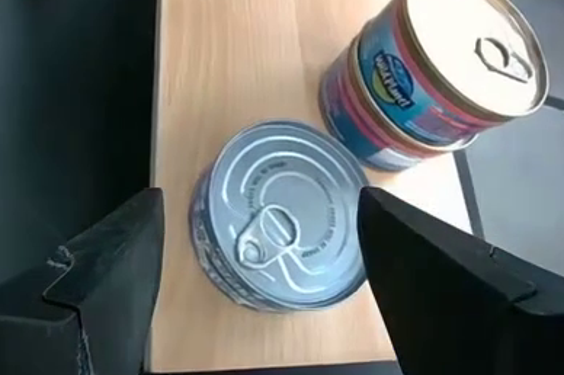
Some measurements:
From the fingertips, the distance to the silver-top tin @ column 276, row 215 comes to 0.10 m.
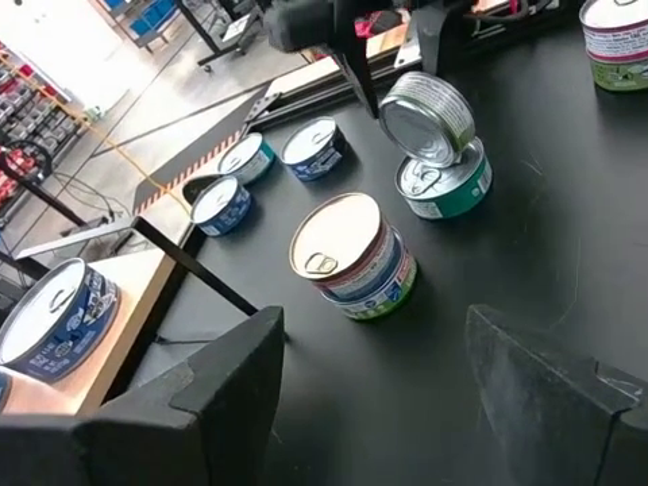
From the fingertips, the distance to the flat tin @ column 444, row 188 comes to 0.29 m.
